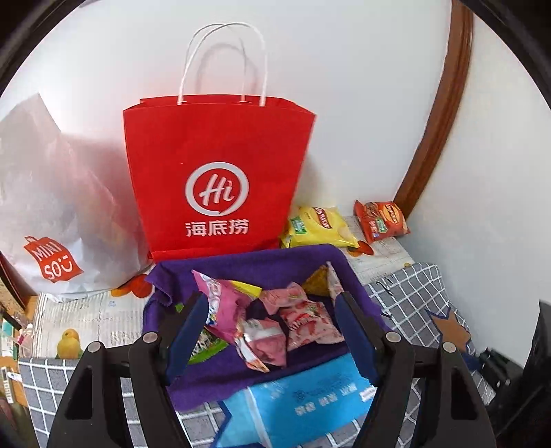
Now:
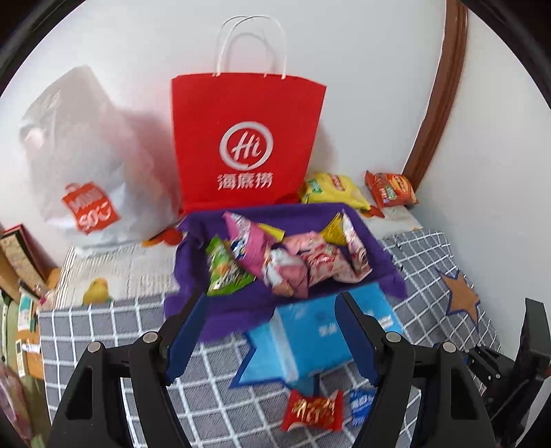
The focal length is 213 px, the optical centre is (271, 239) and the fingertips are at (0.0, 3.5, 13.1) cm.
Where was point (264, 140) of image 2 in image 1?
[238, 182]
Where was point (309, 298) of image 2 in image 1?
[288, 369]
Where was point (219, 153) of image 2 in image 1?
[185, 199]
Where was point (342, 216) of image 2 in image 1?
[327, 269]
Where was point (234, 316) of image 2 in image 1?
[206, 389]
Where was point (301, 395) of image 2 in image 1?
out of view
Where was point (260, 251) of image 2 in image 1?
[232, 318]
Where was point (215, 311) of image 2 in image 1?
[187, 381]
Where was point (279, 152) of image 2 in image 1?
[256, 195]
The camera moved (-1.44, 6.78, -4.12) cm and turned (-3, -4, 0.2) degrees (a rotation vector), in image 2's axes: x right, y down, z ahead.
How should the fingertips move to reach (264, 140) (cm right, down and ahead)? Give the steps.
Match in image 1: (238, 182)
Lens distortion: too large to triangulate
Depth by eye ≈ 31.0 cm
Right of the camera ≈ -1.2 cm
Down from the camera ≈ -15.7 cm
Offset = (right, down, depth) − fingertips = (-1.2, -15.7, 31.0) − (0.0, 3.5, 13.1) = (-1.2, -19.2, 17.9) cm
Between the fingers? no
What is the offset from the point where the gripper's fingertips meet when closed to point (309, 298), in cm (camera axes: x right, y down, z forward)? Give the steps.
Match in image 1: (288, 369)
Lens distortion: too large to triangulate
Depth by eye ≈ 30.0 cm
Right of the camera ≈ 5.5 cm
Down from the camera ≈ 8.6 cm
Offset = (right, down, depth) − fingertips = (5.5, 8.6, 30.0) − (0.0, 3.5, 13.1) = (5.5, 5.1, 16.9) cm
Between the fingers? no
